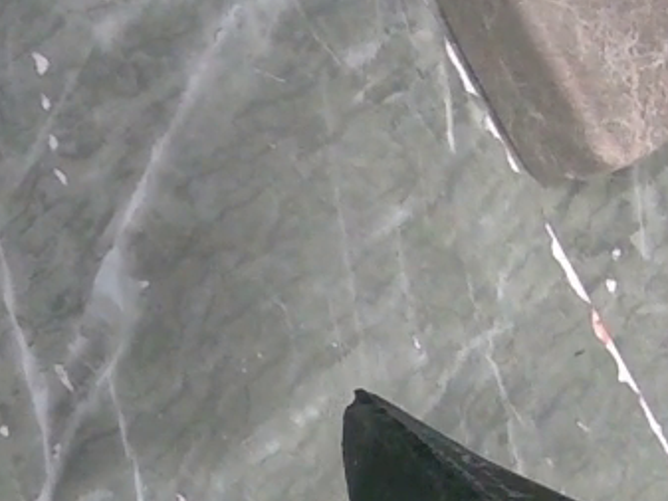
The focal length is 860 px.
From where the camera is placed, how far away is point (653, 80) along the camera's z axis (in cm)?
22.9

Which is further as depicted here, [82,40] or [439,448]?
[82,40]

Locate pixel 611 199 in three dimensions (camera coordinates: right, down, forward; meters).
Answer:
(0.075, -0.014, 0.263)

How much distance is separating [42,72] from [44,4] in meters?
0.018

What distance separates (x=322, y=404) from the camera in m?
0.232

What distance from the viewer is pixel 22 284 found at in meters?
0.209

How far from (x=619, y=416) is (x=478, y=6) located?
119 mm

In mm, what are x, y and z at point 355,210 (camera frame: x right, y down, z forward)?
(5, -10, 239)

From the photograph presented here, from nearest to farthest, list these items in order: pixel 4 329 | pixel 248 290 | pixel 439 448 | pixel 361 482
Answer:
pixel 439 448, pixel 361 482, pixel 4 329, pixel 248 290

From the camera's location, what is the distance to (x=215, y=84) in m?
0.230

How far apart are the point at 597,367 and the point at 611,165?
62 millimetres

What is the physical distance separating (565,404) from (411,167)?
0.258 ft

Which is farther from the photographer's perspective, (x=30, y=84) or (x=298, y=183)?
(x=298, y=183)

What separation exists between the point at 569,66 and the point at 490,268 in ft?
0.187

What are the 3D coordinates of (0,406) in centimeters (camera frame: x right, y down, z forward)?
(-8.4, 4.0, 20.5)

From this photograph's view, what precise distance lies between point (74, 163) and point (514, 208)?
121 millimetres

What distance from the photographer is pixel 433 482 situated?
108 millimetres

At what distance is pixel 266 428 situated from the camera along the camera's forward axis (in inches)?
8.91

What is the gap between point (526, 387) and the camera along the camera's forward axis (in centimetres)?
25.1

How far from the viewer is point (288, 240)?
23.2cm

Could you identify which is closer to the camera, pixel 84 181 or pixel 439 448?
pixel 439 448

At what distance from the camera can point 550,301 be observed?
255 millimetres

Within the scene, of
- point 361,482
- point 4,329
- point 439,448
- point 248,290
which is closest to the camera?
point 439,448
